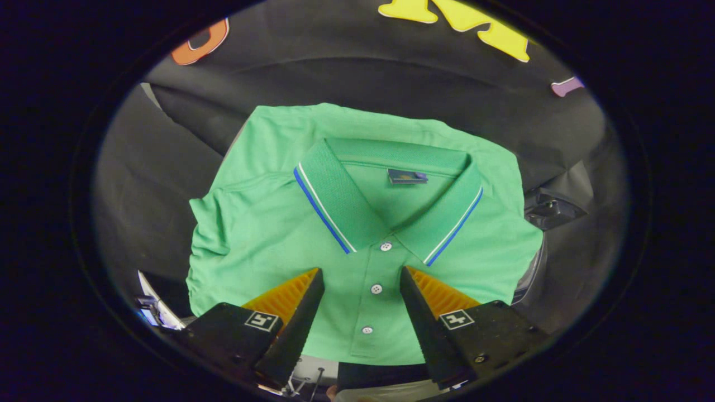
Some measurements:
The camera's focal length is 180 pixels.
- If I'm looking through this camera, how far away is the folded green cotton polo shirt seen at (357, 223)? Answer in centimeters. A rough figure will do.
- ~13 cm
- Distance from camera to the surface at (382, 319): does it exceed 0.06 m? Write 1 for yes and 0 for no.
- 1
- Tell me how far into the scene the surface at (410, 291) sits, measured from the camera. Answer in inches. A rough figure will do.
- ~4 in
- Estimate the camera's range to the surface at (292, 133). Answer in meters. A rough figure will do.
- ~0.16 m
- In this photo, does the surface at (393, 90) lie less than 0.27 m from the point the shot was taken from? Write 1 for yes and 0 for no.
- 0
